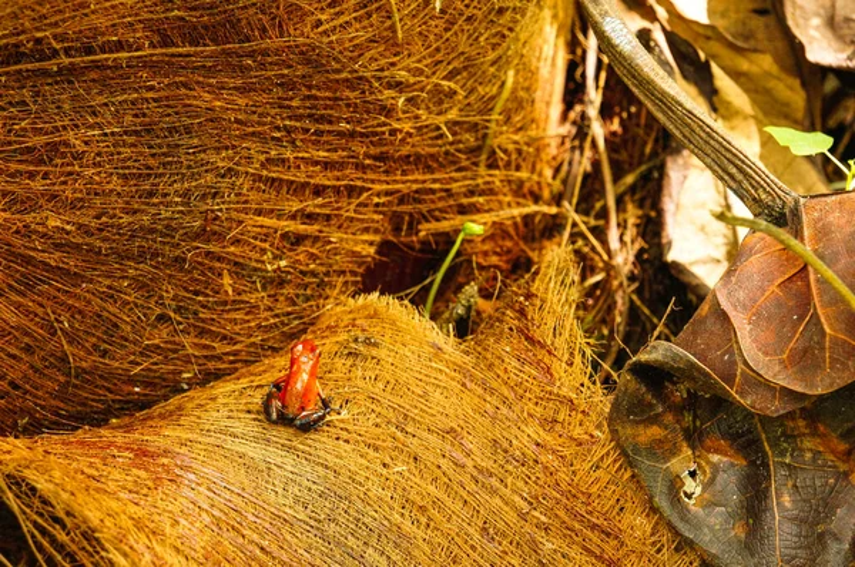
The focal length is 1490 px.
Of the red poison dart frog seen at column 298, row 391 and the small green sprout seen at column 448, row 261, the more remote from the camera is the small green sprout.
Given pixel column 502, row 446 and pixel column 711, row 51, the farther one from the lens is pixel column 711, row 51.
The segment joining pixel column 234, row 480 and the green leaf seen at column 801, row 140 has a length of 14.6cm.
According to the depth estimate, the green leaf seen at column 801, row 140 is 33.5cm from the camera.
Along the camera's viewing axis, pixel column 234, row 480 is 29.8cm out.
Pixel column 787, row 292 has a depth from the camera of 29.8cm.
